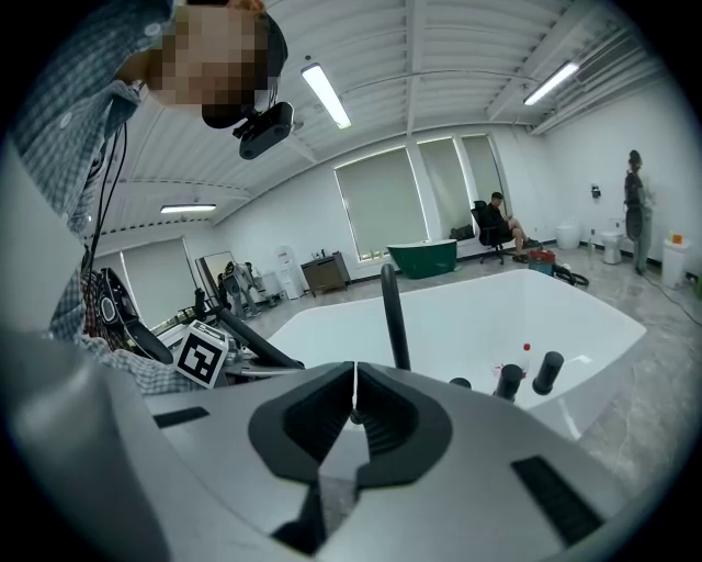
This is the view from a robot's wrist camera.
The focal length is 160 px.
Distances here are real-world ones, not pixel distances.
[INFO] Distance (pixel <371, 190>, pixel <414, 199>): 0.9 m
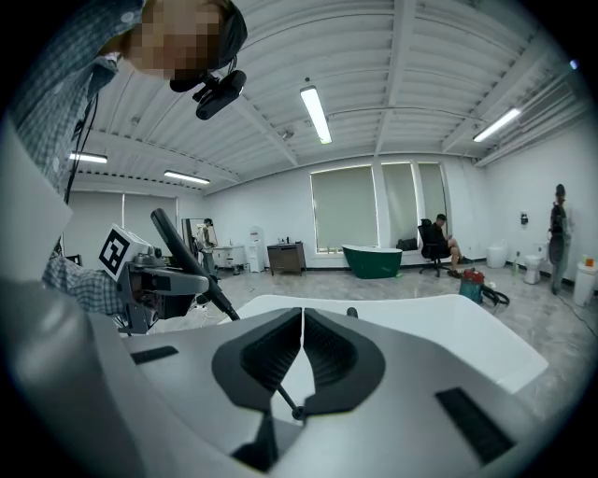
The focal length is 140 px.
[INFO] Distance (pixel <283, 139>, pixel <413, 274>): 3.8 m
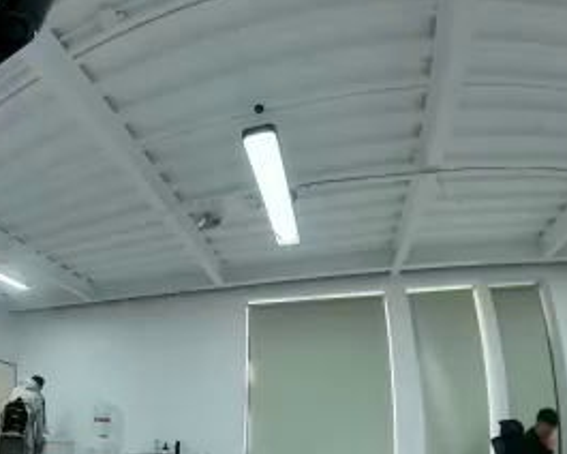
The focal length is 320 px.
[INFO] Distance (pixel <315, 425>, pixel <170, 298>): 2.3 m
